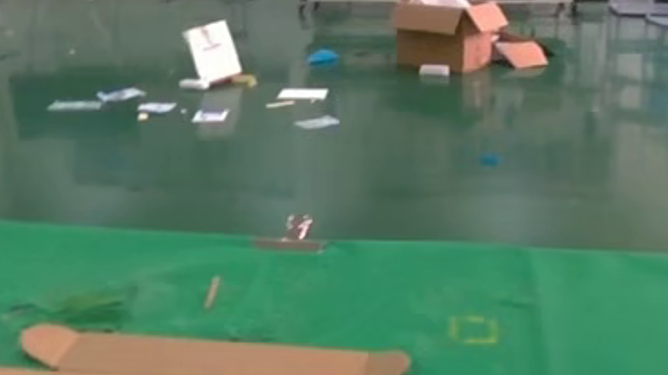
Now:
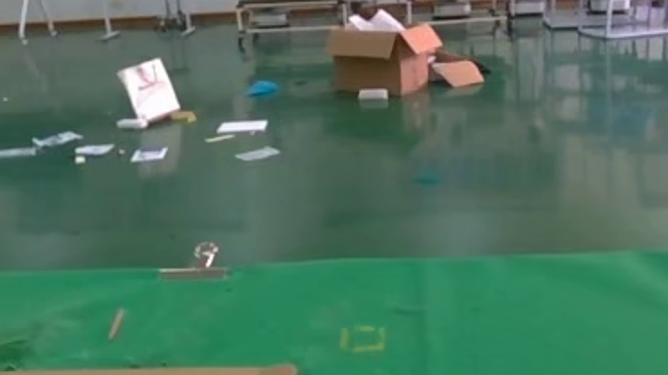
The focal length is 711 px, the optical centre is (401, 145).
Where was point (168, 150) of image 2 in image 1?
[229, 113]
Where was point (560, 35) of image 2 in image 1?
[627, 21]
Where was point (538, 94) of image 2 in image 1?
[598, 81]
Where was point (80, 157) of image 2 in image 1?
[143, 114]
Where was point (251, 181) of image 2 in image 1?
[309, 149]
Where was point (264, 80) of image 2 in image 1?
[325, 49]
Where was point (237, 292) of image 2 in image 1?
[335, 269]
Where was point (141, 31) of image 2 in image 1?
out of view
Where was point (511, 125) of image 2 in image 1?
[573, 111]
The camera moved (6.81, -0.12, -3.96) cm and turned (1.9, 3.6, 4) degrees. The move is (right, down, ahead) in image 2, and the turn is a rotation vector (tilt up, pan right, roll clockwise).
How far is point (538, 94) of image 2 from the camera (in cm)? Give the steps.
In image 1: (598, 81)
Lens distortion: small
Without the rotation = (598, 81) rotated by (-1.9, -3.6, -4) degrees = (546, 94)
Parallax in x = 546 - 538 = 8 px, too small to triangulate
Depth ≈ 465.0 cm
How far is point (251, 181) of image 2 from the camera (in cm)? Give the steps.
In image 1: (309, 149)
Lens distortion: small
Without the rotation = (309, 149) rotated by (-1.9, -3.6, -4) degrees = (264, 181)
Parallax in x = 264 - 251 = 13 px
Pixels from centre = 264 - 401 = -137 px
Depth = (focal length × move right - pixels from centre × move ahead) / parallax = (711 × 6.81 - (-137) × (-3.96)) / 13 = (4841.91 - 542.52) / 13 = 4299.39 / 13 = 330.7 cm
